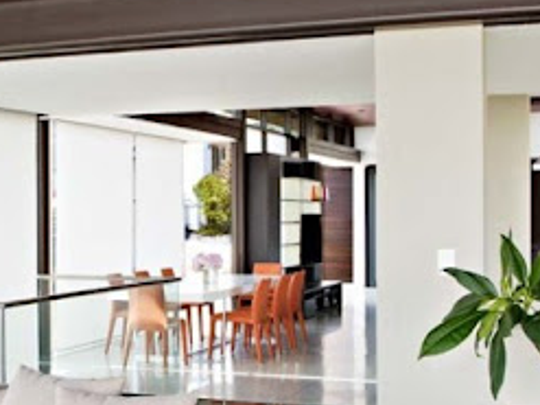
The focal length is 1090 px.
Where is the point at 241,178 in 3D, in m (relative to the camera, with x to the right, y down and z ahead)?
(-0.36, -0.30, 13.50)

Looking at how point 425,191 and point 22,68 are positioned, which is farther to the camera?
point 22,68

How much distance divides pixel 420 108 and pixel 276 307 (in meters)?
5.66

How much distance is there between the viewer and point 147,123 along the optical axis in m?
10.8

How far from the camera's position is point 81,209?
10015 mm

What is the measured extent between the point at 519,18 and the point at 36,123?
5048mm

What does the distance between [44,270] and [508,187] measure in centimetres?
371

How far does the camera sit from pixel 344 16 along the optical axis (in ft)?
16.0

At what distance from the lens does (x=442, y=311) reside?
4.84m

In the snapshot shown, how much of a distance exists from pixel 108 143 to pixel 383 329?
6322 millimetres

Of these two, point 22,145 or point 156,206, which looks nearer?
point 22,145

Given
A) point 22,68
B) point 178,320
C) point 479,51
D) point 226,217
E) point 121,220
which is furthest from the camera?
point 226,217

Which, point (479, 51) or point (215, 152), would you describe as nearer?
point (479, 51)

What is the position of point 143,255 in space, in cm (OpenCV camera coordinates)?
(-138, 57, 1182)

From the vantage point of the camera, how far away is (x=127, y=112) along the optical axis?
29.9 ft

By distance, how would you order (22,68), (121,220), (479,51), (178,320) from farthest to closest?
(121,220)
(178,320)
(22,68)
(479,51)

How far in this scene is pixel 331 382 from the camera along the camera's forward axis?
28.4 feet

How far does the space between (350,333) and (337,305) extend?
10.5ft

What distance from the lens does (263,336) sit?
1144cm

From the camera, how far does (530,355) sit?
4.75 meters

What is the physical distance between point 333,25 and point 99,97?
3.25 m

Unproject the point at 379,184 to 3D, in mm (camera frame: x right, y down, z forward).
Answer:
(481, -77, 4988)

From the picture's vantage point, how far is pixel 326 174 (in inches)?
726
